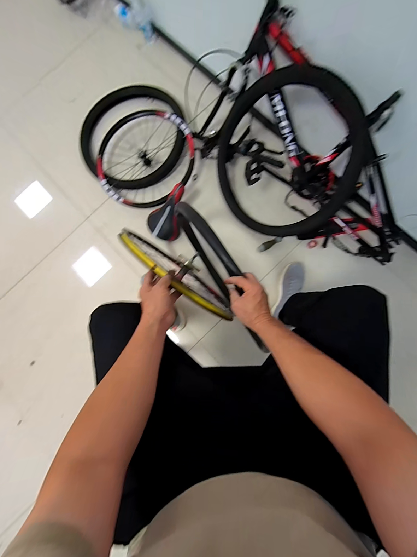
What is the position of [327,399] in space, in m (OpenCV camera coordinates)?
(0.163, 0.165, 0.297)

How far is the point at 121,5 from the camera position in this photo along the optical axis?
1.05 m

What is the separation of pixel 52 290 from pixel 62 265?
12.2cm

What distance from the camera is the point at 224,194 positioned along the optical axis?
0.98m

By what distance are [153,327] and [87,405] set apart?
15.3cm

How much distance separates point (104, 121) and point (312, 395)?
1340 mm

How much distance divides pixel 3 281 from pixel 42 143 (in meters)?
0.79

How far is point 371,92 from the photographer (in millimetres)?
689

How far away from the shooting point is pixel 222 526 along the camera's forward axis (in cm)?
21.7

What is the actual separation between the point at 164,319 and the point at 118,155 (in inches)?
39.25

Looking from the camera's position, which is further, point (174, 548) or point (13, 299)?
point (13, 299)

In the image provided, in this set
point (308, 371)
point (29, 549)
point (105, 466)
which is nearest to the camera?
point (29, 549)

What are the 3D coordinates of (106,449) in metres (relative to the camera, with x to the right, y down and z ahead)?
(-0.124, 0.207, 0.263)

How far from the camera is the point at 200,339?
950 mm

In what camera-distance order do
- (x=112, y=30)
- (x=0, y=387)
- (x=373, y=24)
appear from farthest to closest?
(x=112, y=30), (x=0, y=387), (x=373, y=24)

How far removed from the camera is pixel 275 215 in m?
1.04

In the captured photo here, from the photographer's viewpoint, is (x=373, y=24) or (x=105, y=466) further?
(x=373, y=24)

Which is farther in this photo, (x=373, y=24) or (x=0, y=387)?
(x=0, y=387)

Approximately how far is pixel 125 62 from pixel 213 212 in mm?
931

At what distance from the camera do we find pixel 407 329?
3.240 feet

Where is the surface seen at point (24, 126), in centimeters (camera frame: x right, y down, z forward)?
(-98.7, -81.3, 116.2)

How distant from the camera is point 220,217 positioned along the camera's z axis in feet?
3.38

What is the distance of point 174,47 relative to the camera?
110.5 centimetres
